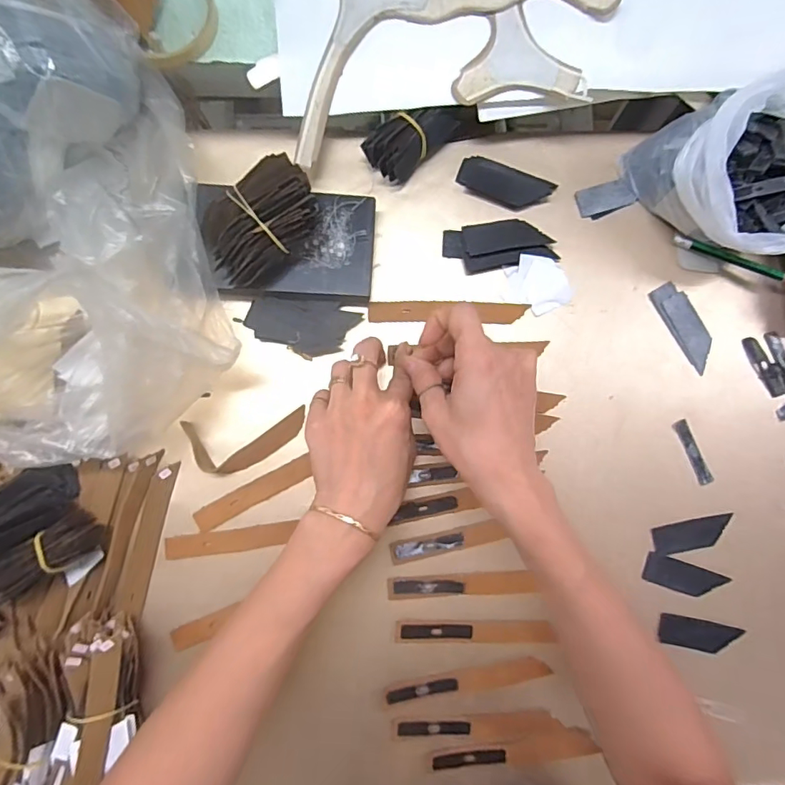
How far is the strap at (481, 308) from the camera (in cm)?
40.0
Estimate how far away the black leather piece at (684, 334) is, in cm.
41.0
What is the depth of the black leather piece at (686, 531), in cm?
39.8
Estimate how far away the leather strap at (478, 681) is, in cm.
37.7
